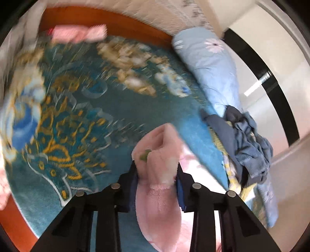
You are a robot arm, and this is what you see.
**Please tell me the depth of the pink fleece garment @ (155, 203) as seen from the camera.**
approx. 9.1 cm

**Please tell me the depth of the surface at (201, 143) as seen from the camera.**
approx. 35.1 cm

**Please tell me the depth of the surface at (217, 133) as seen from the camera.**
approx. 36.8 cm

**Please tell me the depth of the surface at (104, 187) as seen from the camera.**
approx. 14.3 cm

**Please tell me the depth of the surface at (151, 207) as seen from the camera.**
approx. 9.0 cm

